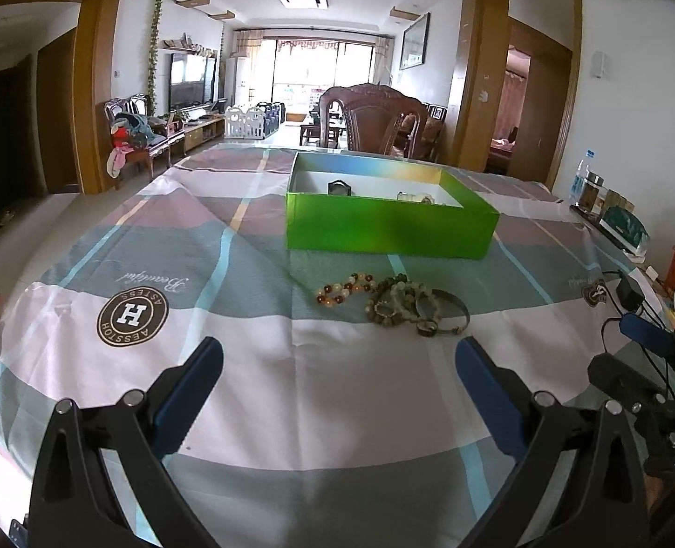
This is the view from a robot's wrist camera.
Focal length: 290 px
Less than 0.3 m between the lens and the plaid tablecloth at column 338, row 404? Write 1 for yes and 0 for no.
1
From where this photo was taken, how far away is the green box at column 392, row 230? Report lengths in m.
0.332
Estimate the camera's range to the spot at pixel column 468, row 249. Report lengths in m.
0.359
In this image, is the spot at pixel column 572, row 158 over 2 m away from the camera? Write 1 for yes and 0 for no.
0
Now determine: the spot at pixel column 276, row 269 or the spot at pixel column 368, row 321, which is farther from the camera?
spot at pixel column 276, row 269
